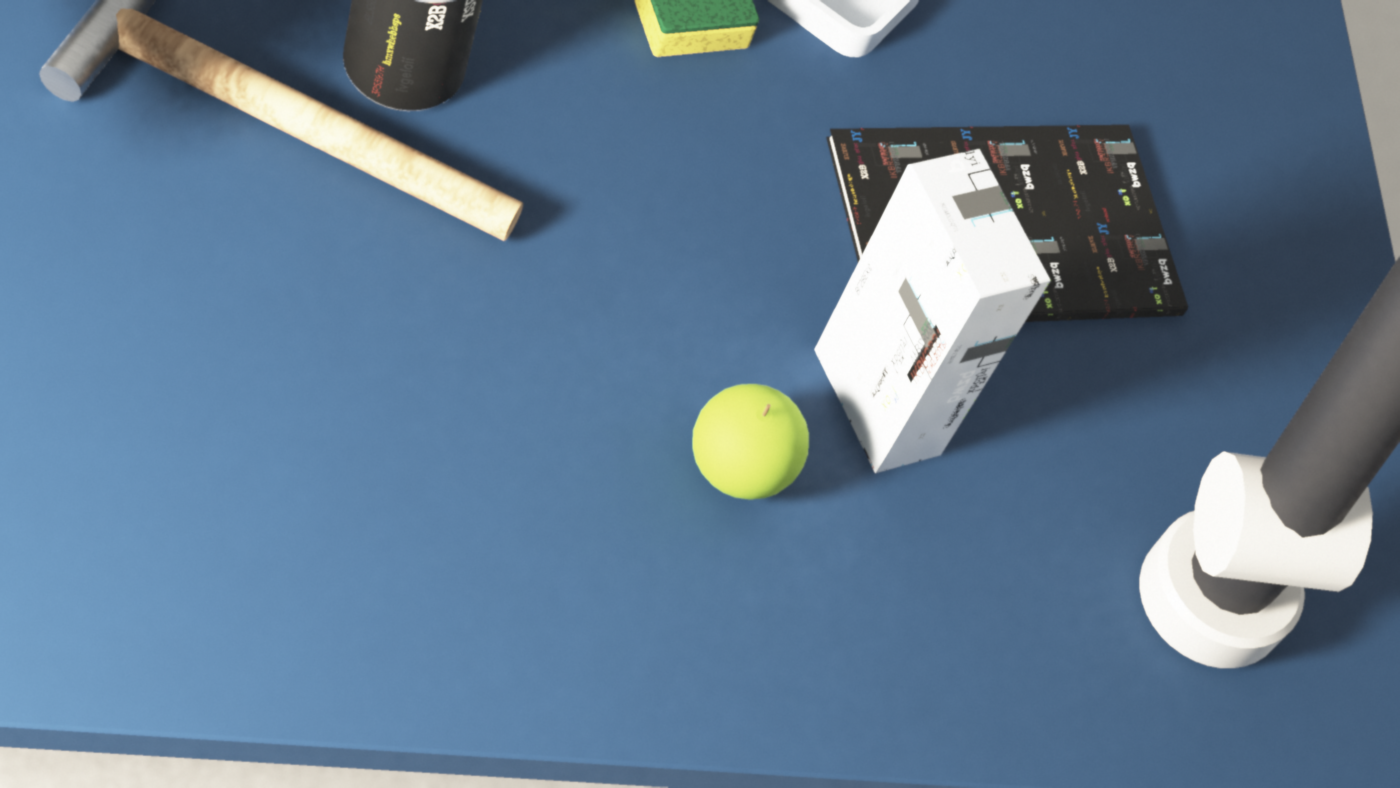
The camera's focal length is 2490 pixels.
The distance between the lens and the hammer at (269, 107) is 1.44 meters.
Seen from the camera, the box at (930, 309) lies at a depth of 1.32 meters.
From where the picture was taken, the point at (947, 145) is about 1.56 meters away.
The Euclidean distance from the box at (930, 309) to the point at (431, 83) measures 0.34 meters.
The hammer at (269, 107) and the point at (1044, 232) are 0.48 meters apart.
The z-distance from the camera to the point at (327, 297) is 1.41 meters.
